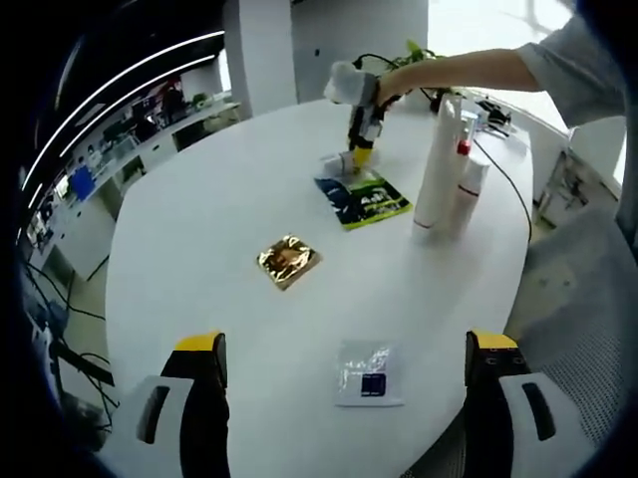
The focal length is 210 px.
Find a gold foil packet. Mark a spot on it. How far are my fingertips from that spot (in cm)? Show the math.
Where the fingertips would meet: at (335, 326), depth ≈ 12.4 cm
Gold foil packet: at (289, 258), depth ≈ 26.0 cm
Ahead = object depth − fingertip depth = 26.0 − 12.4 = 13.6 cm
Right of the fingertips ≈ -6.1 cm
Down from the fingertips ≈ -3.4 cm
Distance = √(ahead² + right² + down²) = √(13.6² + (-6.1)² + (-3.4)²) = 15.3 cm
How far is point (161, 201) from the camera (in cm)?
39.6
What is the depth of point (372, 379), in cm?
16.1
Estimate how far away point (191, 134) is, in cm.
203.0
